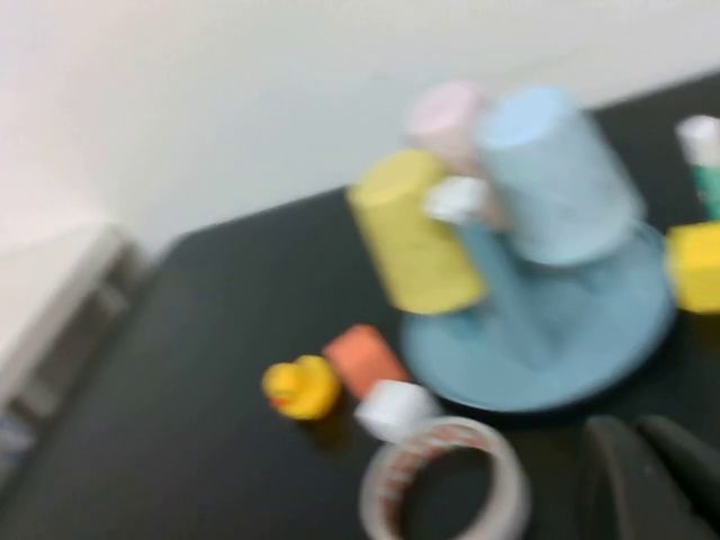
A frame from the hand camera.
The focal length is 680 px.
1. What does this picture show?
A blurry view of a dark tabletop holding pastel cups on a blue rack, a roll of tape, small blocks and a little yellow duck, with a white wall behind.
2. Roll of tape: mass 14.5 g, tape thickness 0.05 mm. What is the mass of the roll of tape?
14.5 g
3. Camera distance of the stand near (586,348)? A rough figure will do.
38 centimetres
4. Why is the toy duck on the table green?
The toy duck isn't green; it is yellow.
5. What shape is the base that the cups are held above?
The base is round, like a flat disc.
